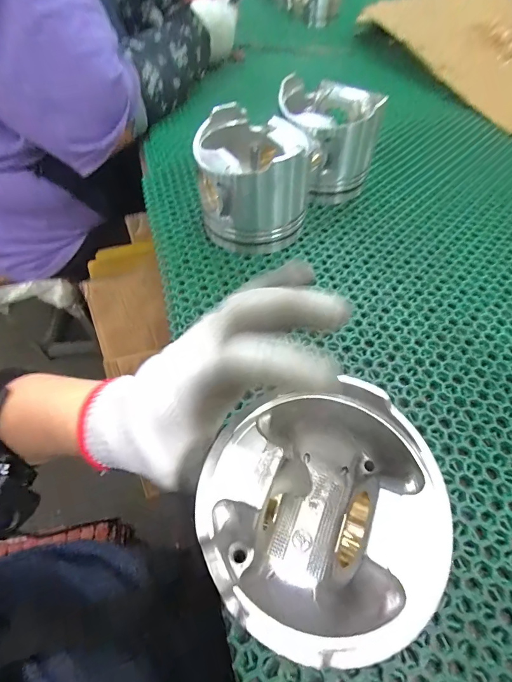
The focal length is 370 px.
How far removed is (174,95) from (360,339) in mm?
466

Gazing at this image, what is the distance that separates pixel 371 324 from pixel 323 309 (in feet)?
0.611

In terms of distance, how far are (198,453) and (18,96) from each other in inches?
20.74

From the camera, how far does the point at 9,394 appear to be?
9.08 inches

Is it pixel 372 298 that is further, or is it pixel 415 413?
pixel 372 298

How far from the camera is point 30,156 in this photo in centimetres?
54.3

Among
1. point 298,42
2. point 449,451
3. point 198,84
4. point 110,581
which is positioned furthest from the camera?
point 298,42

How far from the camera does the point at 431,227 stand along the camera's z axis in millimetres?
410

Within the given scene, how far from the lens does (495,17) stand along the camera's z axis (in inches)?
25.51

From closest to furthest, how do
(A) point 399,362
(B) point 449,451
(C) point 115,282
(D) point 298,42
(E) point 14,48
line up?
(B) point 449,451, (A) point 399,362, (E) point 14,48, (C) point 115,282, (D) point 298,42

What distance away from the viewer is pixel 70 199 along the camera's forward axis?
2.066 feet

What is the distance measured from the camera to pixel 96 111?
474mm

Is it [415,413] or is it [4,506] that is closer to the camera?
[4,506]

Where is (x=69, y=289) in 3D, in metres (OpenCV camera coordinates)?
(-0.422, -0.117, 0.837)

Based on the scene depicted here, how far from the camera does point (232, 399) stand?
16.3cm

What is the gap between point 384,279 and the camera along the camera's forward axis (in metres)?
0.364

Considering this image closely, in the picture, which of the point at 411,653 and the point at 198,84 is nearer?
the point at 411,653

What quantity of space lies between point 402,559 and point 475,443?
15.0cm

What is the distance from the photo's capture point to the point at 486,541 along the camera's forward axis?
23.2 centimetres

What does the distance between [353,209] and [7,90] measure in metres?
0.446

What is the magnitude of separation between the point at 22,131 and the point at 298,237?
1.363 ft

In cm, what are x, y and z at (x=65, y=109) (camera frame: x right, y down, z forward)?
(-23.5, -28.5, 45.6)

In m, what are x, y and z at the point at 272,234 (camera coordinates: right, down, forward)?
(0.017, -0.108, 0.373)
